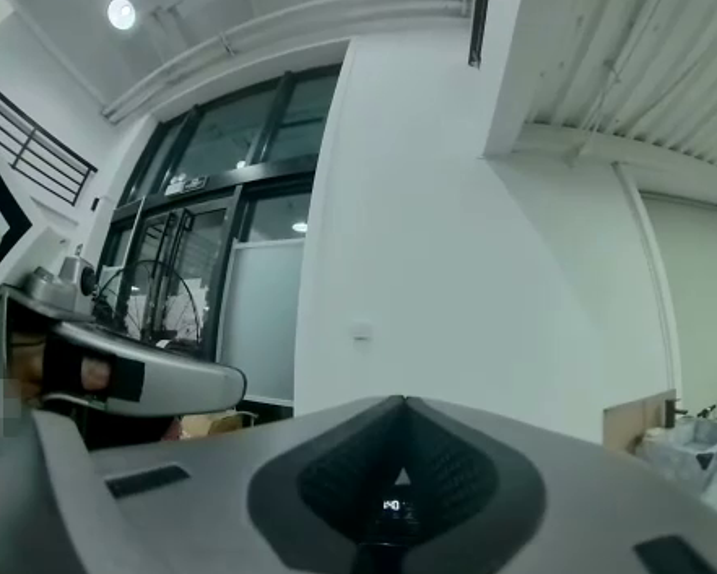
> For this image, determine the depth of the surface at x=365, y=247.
Looks like 139.7 cm.
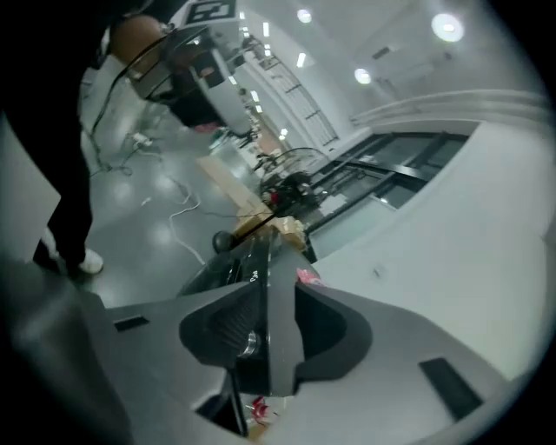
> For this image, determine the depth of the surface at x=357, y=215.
Looks like 174.4 cm.
